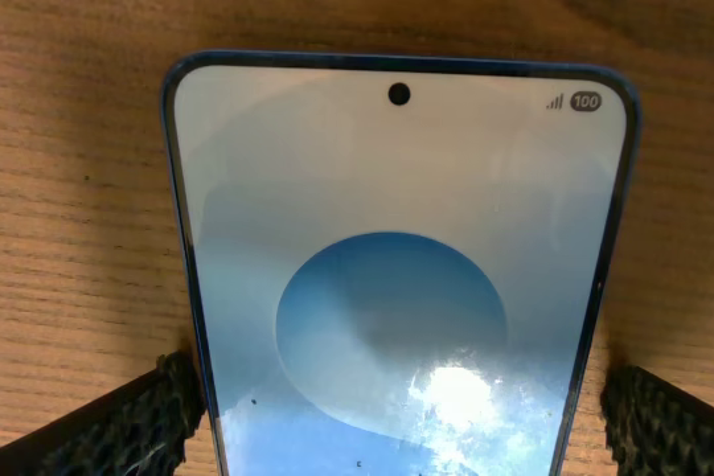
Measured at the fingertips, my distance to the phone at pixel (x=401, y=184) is 4.9 centimeters.
